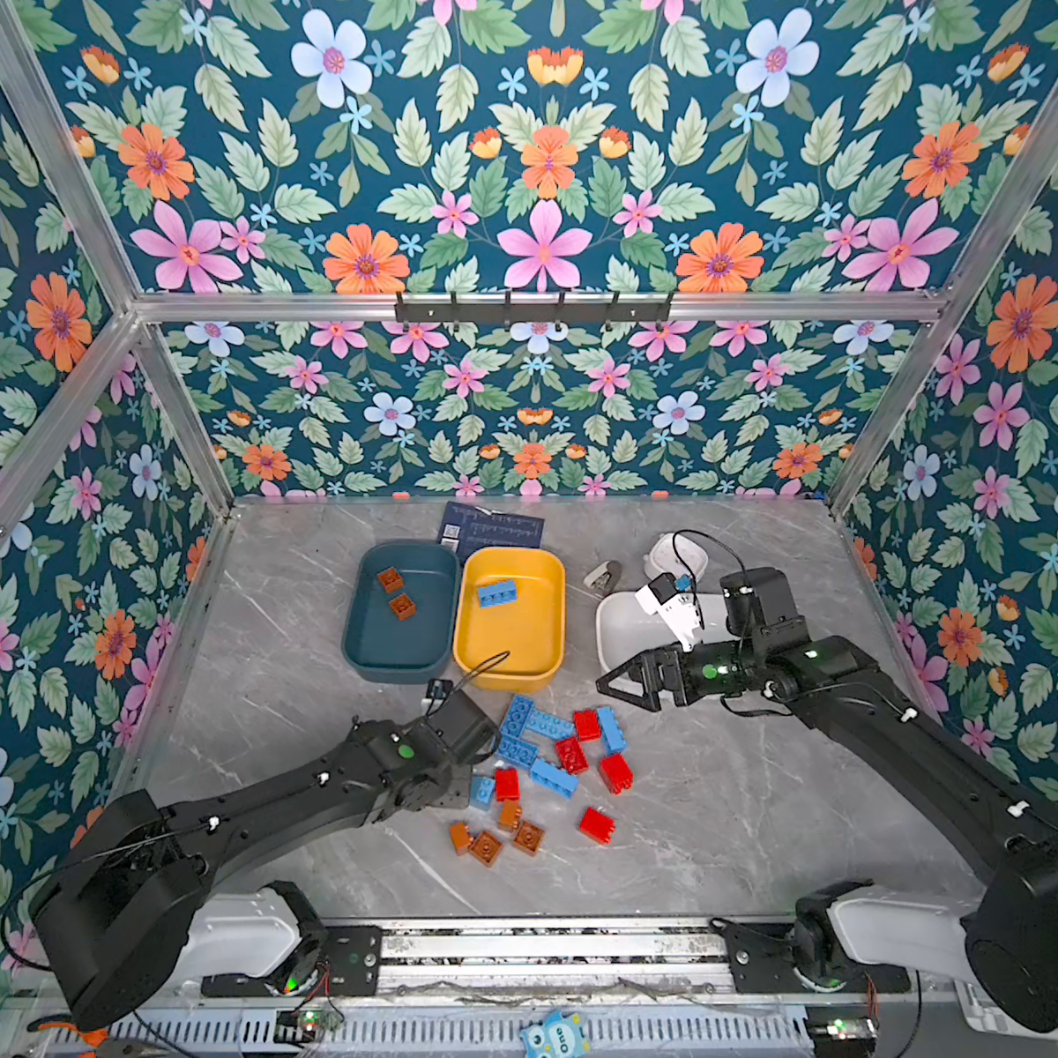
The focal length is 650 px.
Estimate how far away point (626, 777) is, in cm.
87.6
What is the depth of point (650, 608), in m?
0.743
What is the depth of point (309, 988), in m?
0.732
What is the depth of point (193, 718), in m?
0.947
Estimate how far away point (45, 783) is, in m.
0.808
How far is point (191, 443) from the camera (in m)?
1.130
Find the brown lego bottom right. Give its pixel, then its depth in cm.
(527, 838), 83.8 cm
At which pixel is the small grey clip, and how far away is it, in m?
(604, 577), 1.078 m
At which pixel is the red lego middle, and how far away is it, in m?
(573, 758), 0.899 m
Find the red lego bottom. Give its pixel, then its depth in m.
(594, 823), 0.847 m
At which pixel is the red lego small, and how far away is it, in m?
(508, 778), 0.869 m
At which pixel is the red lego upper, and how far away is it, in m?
(587, 726), 0.927 m
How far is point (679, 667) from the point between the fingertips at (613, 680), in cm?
11.2
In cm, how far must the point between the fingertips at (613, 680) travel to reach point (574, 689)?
20.2
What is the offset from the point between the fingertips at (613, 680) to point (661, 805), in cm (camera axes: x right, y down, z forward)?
8.2, 18.6, 9.0
